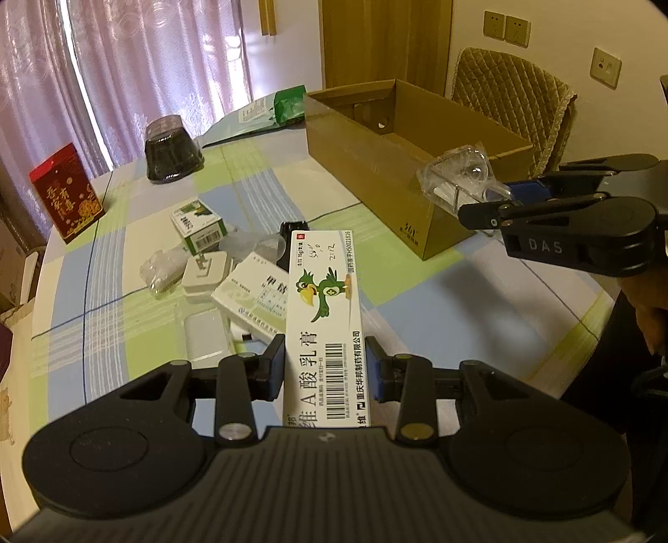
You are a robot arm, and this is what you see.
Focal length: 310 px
- Compared with point [126, 160], is point [404, 347] farther from the camera?
1. Yes
2. No
- 2.
- Compare the depth of point [561, 260] and point [553, 194]; which is closer to the camera?
1. point [553, 194]
2. point [561, 260]
- 2.
- Tell me the distance from the viewpoint to point [236, 186].
1. 10.7 cm
2. 30.5 cm
3. 18.0 cm
4. 51.7 cm
- 4.
- Which is at less depth: point [148, 349] or point [503, 205]?
1. point [148, 349]
2. point [503, 205]
- 2.
